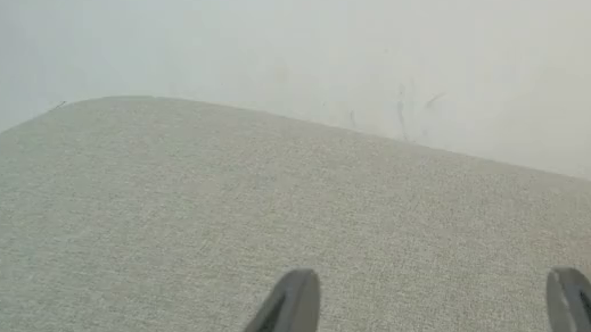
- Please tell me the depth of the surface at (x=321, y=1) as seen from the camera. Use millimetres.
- 629mm
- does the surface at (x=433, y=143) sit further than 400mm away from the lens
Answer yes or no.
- yes
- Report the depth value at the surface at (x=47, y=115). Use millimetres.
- 550mm
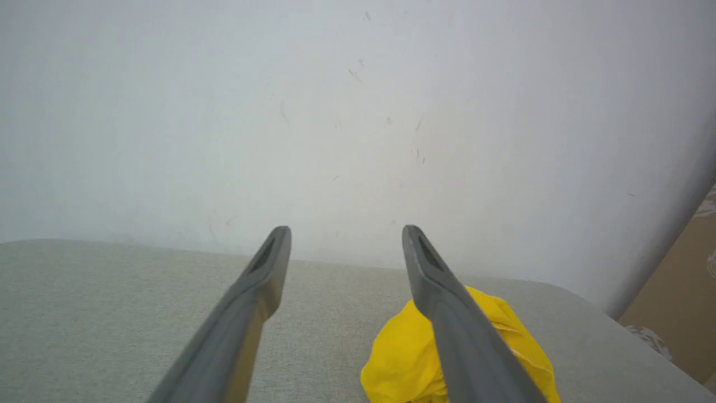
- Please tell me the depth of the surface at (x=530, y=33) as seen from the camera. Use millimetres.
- 523mm
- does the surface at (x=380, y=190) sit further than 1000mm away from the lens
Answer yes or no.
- no
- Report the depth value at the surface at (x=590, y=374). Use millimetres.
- 344mm
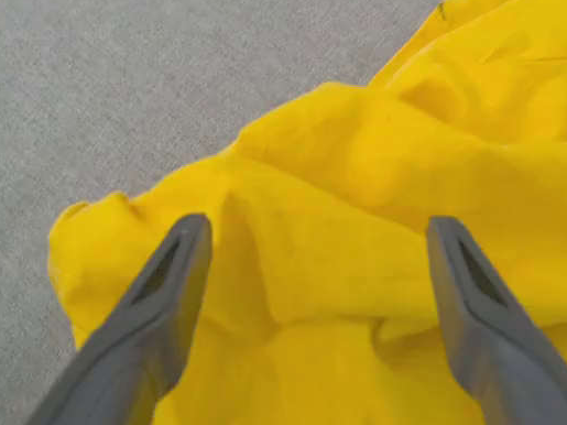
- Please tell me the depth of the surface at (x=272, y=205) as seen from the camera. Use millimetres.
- 146mm
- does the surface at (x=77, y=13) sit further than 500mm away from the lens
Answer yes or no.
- no
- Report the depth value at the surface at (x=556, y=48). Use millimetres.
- 199mm
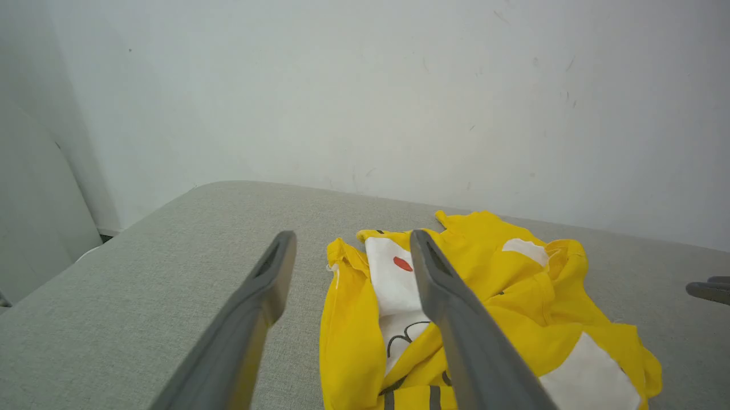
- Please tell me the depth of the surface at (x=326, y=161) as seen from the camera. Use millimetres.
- 659mm
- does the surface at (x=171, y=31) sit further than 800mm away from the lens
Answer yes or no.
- no
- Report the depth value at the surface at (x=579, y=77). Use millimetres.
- 506mm
